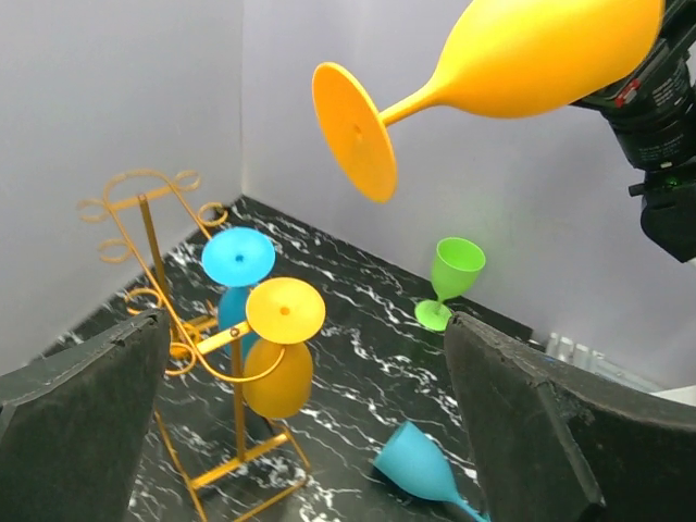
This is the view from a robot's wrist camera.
Input: Could you work out the distance between point 597,257 and point 501,185? (in m) A rough figure will do.
Output: 0.20m
Input: Estimate the camera's range to point 675,126. (in m) A rough figure will do.
Output: 0.38m
Input: Can you tell how far point 501,185 is from the camera? (in m) A rough figure will do.
Output: 0.81m
Input: From the camera, how far is point 33,203? (in m) A rough figure will do.
Output: 0.62m
Input: What is the distance between the camera and point 505,164? (in m) A rough figure will do.
Output: 0.79m
